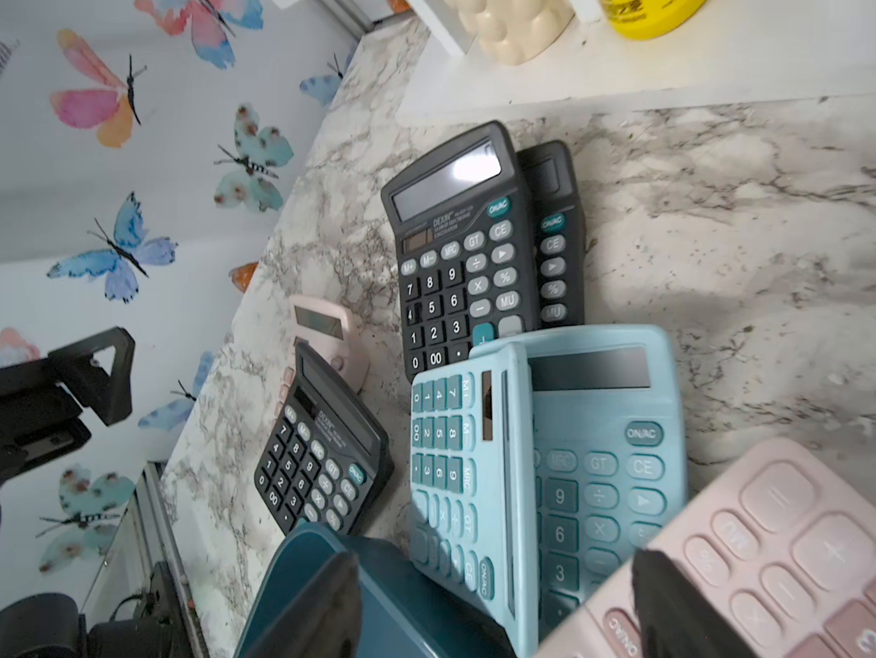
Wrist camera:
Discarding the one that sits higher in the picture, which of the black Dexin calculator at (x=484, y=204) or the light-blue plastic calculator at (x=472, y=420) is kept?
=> The light-blue plastic calculator.
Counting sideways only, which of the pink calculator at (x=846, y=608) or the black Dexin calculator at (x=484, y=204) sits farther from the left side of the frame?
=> The pink calculator.
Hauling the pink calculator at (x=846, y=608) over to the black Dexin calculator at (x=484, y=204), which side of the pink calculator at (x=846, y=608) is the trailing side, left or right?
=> Right.
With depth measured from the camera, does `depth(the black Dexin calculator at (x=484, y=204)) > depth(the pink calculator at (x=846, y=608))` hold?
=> Yes.
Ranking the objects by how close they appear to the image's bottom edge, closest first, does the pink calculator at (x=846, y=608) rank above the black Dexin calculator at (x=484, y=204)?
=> Yes.
